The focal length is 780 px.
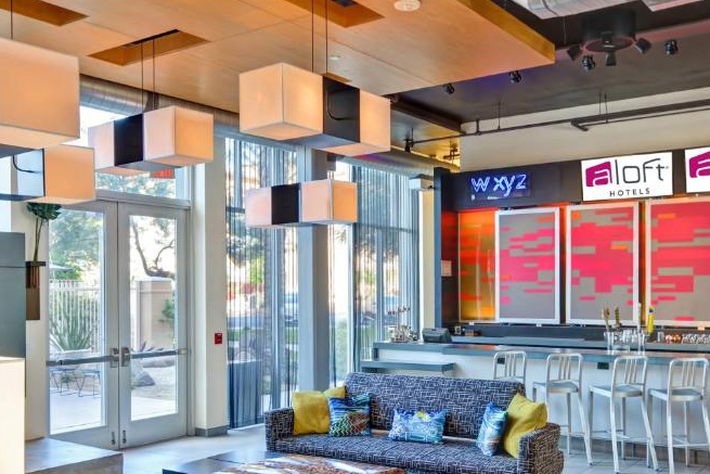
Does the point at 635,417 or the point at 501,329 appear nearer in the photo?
the point at 635,417

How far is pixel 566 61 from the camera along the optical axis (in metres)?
8.15

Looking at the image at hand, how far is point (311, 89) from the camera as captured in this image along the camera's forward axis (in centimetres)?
448

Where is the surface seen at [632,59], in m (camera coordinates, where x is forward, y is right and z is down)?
(8.23, 2.90, -1.85)

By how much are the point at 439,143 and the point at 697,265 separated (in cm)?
420

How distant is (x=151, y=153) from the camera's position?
5075 millimetres

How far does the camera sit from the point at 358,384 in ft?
22.1

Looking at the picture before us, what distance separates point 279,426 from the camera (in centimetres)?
621

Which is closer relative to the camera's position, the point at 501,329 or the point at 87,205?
the point at 87,205

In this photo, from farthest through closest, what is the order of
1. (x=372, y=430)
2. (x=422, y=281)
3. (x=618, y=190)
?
(x=422, y=281) → (x=618, y=190) → (x=372, y=430)

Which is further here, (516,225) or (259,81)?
(516,225)

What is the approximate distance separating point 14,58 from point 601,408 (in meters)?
6.33

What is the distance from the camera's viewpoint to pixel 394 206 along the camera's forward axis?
1251 centimetres

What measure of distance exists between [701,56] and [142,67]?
564cm

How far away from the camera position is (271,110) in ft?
14.3

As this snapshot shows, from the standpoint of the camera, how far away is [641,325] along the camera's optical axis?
9.64 meters

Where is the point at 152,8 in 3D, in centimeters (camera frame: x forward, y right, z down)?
(499, -127, -143)

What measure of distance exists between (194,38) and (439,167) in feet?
19.9

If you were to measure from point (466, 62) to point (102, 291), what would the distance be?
172 inches

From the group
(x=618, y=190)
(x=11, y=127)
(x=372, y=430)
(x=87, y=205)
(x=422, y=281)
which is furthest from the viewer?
(x=422, y=281)

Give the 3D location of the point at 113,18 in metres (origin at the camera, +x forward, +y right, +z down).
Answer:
(5.16, -1.57, -1.41)

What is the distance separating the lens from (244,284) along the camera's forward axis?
9344mm

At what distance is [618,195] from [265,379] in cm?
499
